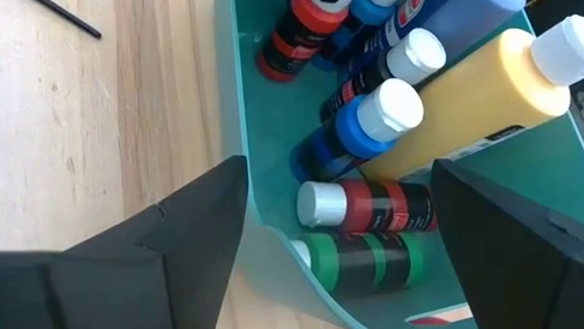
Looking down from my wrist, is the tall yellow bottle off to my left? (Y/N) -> N.
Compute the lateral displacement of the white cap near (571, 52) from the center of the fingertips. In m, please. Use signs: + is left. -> -0.104
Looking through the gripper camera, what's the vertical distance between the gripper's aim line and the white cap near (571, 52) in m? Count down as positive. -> -0.023
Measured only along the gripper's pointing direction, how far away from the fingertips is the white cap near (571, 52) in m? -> 0.072
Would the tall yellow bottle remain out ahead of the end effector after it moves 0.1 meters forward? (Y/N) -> N.
